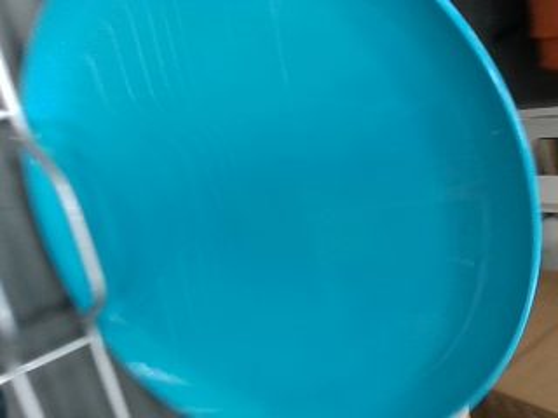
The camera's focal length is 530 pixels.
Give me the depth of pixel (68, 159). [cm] approx. 19.6 centimetres
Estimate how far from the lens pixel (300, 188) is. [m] approx. 0.173 metres
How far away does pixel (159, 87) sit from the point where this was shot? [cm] approx. 17.8 centimetres
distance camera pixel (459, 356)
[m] approx. 0.157 metres
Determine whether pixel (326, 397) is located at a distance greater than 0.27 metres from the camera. no
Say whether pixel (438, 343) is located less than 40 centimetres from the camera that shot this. yes
